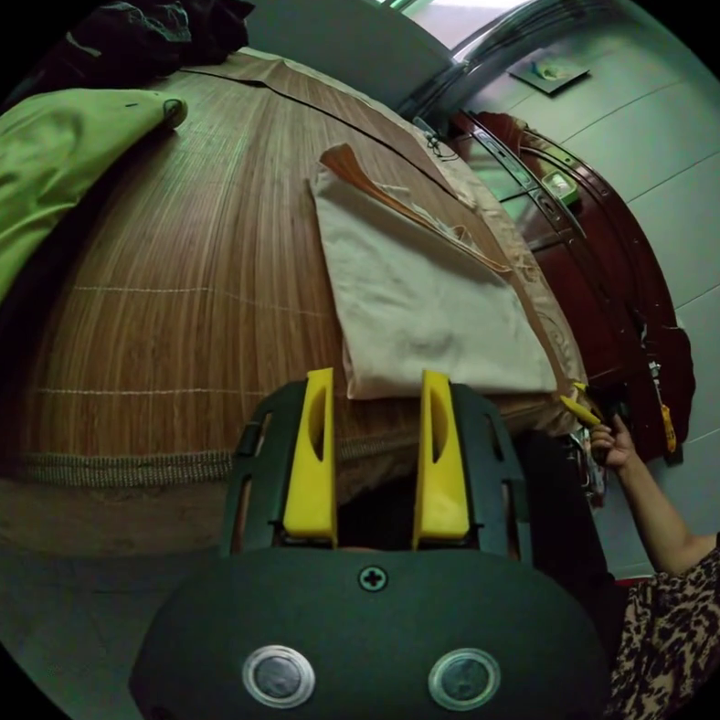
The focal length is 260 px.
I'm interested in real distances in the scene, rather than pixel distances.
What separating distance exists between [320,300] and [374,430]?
8.53 inches

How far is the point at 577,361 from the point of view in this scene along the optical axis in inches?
53.01

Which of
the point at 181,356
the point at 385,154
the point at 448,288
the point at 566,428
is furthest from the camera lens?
the point at 566,428

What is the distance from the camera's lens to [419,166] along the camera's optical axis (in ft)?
4.17

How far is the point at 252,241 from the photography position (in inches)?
14.30

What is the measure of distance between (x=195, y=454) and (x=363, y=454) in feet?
0.67

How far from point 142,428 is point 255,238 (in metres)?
0.32

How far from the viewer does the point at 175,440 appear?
0.666 ft

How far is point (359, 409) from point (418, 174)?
139.6cm

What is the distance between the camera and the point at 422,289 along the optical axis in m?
0.60

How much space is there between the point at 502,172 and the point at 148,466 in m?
3.14

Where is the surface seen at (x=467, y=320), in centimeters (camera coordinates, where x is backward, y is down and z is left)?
(-67.8, -11.4, -29.9)

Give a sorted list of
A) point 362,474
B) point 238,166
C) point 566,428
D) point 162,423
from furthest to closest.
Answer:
point 566,428, point 238,166, point 362,474, point 162,423

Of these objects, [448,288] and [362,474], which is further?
[448,288]

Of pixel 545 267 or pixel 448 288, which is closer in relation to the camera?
pixel 448 288

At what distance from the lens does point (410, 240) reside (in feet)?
2.14

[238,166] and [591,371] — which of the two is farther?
[591,371]

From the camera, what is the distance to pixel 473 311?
0.73 meters

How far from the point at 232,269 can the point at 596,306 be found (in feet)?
7.17

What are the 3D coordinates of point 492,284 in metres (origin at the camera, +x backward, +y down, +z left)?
(-0.969, -0.323, -0.547)

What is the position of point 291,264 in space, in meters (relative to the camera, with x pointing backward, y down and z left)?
(-0.399, -0.156, 0.111)

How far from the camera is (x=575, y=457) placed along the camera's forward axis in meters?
1.19

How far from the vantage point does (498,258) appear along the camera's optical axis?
4.551 feet
